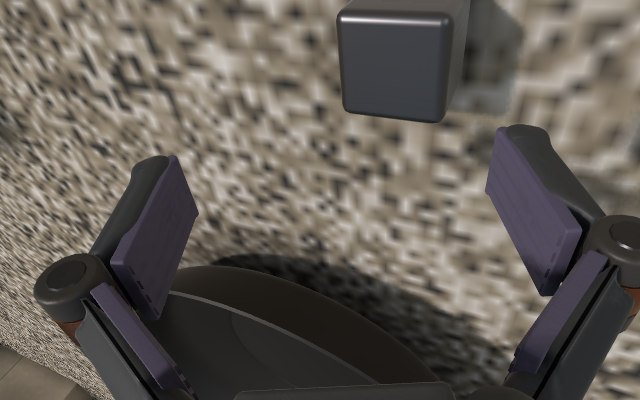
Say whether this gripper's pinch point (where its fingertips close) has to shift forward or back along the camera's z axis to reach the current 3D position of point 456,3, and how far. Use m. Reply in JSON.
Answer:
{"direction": "forward", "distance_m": 0.036}

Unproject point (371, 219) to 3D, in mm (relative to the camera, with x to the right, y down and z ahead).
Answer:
(39, 15, 322)

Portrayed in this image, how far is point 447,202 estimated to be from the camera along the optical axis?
0.923 feet

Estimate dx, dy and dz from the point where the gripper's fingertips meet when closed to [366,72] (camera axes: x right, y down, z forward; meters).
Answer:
(0.016, -0.048, 0.052)

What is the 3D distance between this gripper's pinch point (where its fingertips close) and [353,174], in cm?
16.5

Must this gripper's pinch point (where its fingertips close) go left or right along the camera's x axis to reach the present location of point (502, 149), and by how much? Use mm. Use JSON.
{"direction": "right", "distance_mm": 47}

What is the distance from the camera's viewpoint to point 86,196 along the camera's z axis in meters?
0.491

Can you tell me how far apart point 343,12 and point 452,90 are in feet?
0.204

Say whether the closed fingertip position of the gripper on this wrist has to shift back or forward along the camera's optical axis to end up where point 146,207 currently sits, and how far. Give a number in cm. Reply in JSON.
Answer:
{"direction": "back", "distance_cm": 2.4}

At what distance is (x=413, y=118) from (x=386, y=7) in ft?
0.161

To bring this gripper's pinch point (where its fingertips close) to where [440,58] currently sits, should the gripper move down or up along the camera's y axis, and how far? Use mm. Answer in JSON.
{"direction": "up", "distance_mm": 48}

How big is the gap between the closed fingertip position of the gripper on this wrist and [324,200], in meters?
0.193

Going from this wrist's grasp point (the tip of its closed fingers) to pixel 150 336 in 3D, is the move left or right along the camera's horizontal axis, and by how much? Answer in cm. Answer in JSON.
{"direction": "left", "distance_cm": 3.9}

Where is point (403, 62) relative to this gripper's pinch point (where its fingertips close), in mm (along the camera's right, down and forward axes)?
(30, -49, 42)

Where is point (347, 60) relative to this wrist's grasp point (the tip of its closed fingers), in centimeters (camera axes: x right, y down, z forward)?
(0.7, -5.3, 5.2)

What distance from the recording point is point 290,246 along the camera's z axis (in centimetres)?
38.8

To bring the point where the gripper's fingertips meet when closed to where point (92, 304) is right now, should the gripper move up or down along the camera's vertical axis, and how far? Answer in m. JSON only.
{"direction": "down", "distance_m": 0.031}

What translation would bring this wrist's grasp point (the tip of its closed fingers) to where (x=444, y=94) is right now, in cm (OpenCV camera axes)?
(4.9, -3.6, 4.7)

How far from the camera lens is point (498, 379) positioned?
1.281ft

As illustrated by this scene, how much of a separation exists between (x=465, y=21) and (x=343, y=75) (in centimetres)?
6.0
